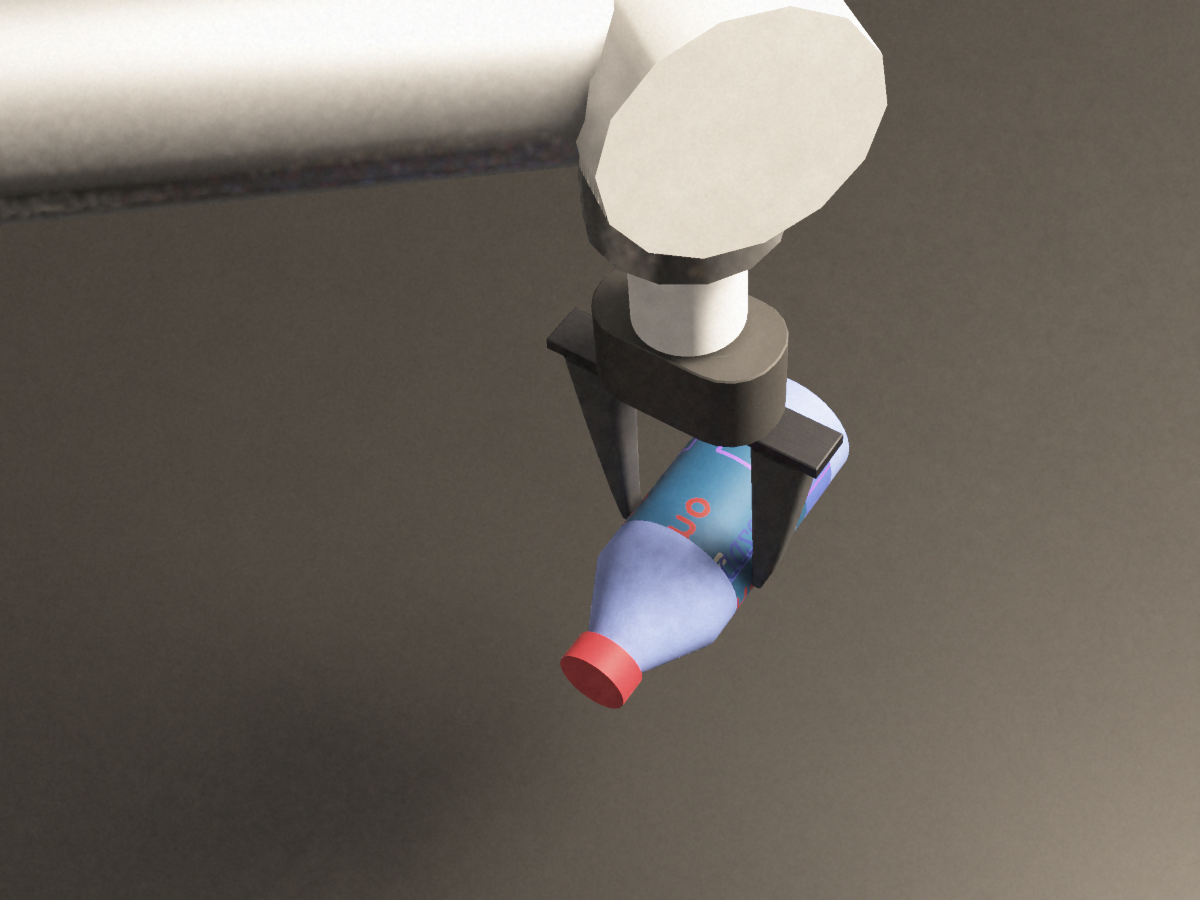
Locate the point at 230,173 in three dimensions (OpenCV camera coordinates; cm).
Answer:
(-9.5, -7.1, 45.3)

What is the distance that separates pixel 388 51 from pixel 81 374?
68.0 cm

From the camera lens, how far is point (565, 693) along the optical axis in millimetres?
941

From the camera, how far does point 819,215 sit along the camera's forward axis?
117.4 centimetres

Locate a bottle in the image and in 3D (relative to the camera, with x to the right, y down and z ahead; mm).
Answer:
(679,563), at (31, 44, 688)

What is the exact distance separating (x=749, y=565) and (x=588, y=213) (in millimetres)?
204

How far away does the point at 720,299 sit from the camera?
581 millimetres

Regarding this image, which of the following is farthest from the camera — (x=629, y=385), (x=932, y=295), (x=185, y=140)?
(x=932, y=295)

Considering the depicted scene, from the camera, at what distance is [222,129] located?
1.450ft

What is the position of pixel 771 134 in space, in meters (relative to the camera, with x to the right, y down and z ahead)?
(0.048, -0.087, 0.491)

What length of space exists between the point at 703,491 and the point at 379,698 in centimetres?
30.3

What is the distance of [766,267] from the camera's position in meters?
1.143

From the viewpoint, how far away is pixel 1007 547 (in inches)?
39.60

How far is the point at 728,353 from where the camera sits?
1.978 ft

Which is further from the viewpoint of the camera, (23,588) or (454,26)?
(23,588)

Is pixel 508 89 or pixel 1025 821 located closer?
pixel 508 89

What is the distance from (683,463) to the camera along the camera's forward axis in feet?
2.371

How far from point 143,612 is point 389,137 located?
571 mm
